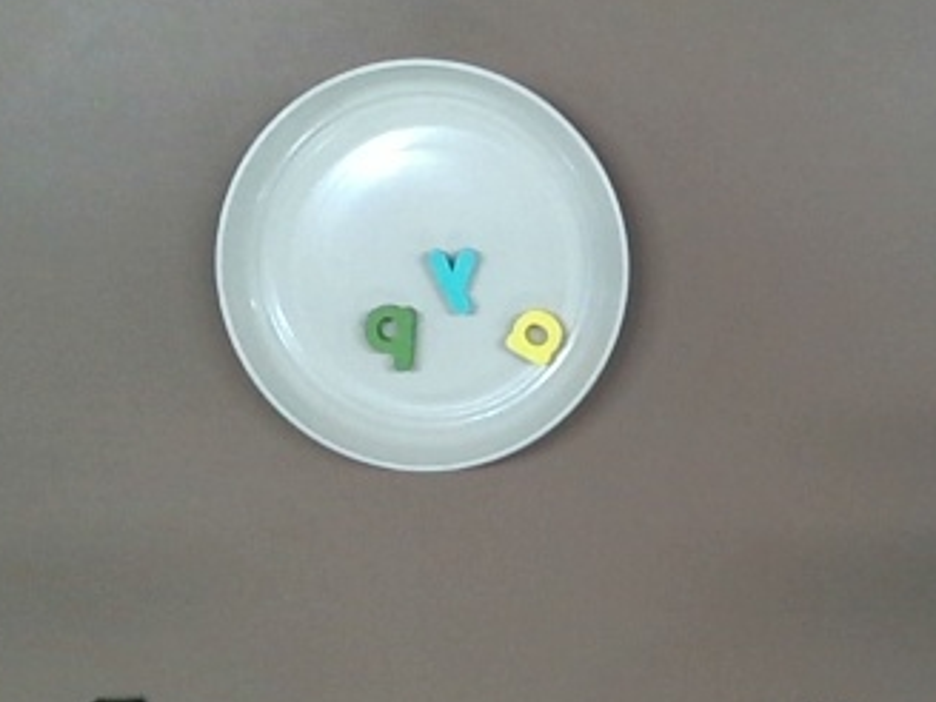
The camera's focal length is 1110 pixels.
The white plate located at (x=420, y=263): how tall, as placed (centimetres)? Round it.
Approximately 2 centimetres
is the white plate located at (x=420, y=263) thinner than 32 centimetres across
Yep
